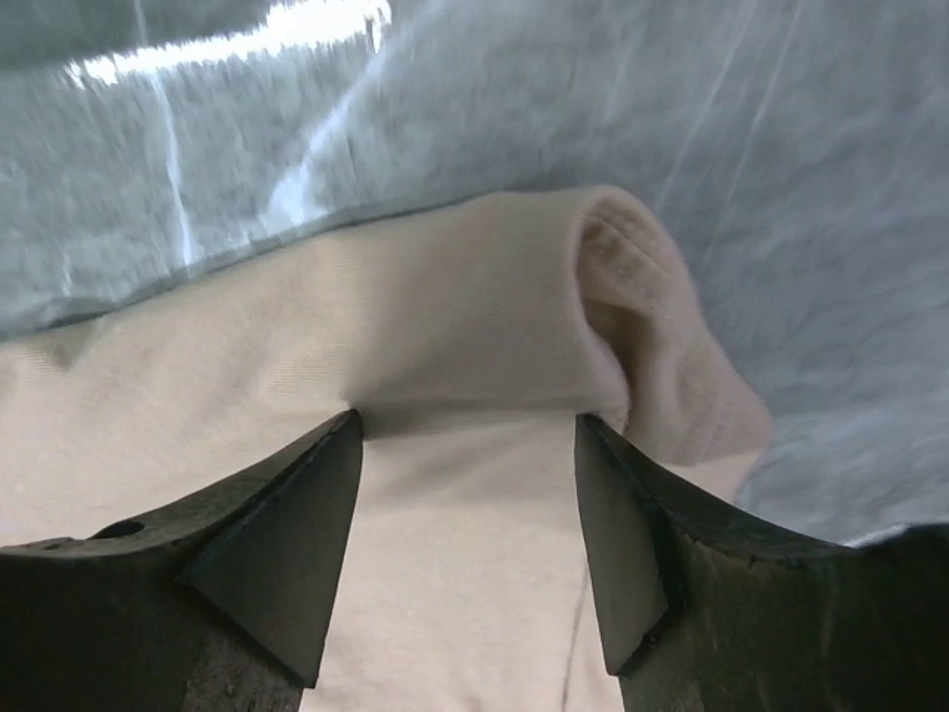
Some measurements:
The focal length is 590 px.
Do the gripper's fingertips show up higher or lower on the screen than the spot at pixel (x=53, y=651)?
Higher.
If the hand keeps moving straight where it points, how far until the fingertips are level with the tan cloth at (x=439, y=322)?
Roughly 9 millimeters.
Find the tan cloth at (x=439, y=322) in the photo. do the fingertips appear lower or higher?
Lower.
